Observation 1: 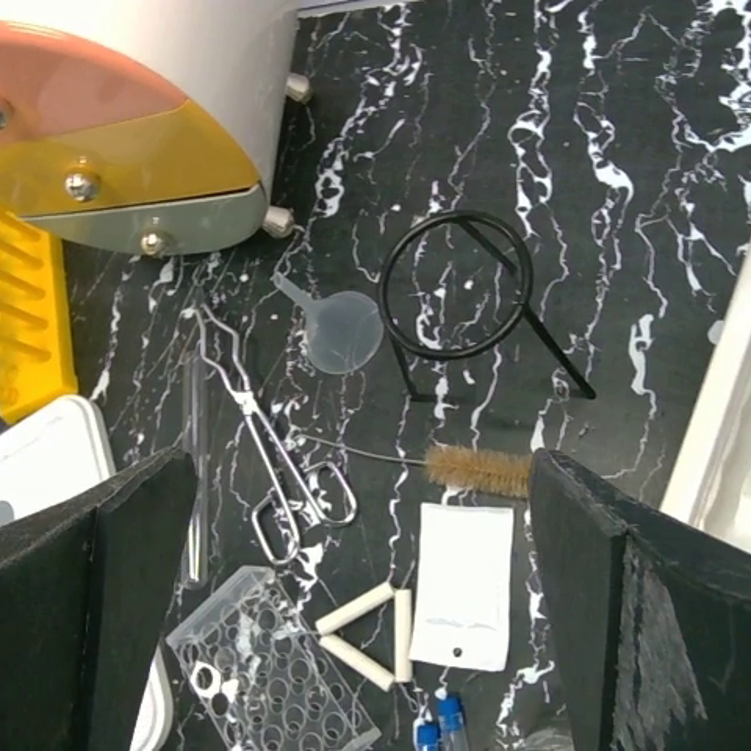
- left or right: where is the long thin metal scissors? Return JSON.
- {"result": "left"}
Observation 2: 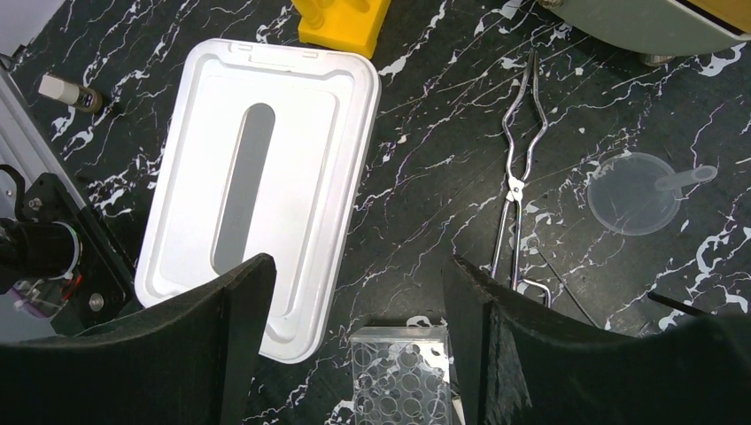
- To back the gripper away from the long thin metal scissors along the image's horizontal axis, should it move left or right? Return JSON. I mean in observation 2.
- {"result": "left"}
